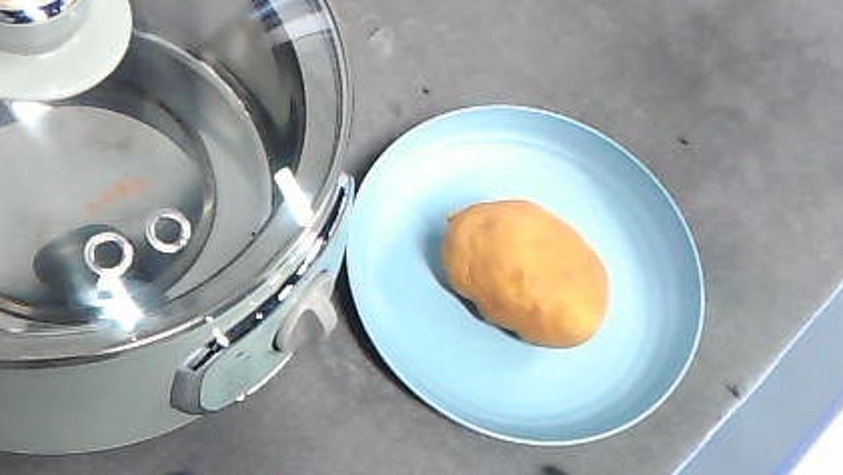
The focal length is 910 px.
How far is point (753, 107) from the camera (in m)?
0.585
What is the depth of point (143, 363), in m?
0.329
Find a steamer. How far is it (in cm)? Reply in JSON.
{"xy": [9, 403], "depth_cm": 33.7}
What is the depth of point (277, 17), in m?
0.398
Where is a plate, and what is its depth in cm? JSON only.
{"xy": [649, 343], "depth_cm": 49.5}
